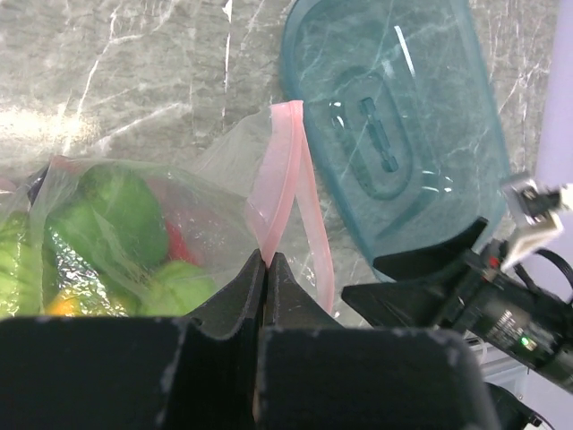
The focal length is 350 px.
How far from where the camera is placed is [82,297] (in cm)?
21.7

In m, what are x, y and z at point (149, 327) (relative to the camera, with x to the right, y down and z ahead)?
(-0.013, 0.010, 0.033)

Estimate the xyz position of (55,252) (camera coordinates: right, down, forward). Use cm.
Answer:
(-14.3, 2.2, 21.5)

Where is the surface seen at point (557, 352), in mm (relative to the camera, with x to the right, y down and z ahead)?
(200, 99, 255)

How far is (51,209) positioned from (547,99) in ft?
2.590

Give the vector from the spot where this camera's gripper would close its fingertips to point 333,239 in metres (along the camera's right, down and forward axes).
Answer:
(0.068, 0.011, 0.303)

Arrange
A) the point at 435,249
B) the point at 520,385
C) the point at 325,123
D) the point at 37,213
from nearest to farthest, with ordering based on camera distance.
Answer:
the point at 37,213, the point at 435,249, the point at 325,123, the point at 520,385

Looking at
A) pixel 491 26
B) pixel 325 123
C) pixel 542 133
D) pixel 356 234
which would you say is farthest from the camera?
pixel 542 133

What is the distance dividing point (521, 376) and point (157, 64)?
0.841 m

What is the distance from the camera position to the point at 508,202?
26.5cm

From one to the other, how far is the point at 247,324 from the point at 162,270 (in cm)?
21.4

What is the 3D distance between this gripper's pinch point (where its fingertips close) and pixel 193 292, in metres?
0.143

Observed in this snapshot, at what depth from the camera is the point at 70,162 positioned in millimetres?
279

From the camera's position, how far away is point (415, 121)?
495 millimetres

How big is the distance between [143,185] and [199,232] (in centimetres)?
5.7

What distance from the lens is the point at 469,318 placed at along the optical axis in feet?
0.879

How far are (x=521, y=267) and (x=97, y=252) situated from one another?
1.041ft

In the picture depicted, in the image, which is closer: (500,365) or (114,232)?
(114,232)

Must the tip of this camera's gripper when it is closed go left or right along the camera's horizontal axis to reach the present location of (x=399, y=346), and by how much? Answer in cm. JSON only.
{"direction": "right", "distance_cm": 1.6}

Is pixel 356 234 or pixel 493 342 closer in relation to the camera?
pixel 493 342

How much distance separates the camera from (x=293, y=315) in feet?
0.266

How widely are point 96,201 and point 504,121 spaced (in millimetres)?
628

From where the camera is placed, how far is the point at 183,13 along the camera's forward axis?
0.343 meters

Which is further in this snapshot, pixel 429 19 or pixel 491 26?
pixel 491 26

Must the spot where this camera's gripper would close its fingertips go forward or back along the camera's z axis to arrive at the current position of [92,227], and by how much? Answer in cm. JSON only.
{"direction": "forward", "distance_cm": 8.0}

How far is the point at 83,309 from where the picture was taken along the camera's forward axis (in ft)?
0.709

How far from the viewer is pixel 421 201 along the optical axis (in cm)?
51.7
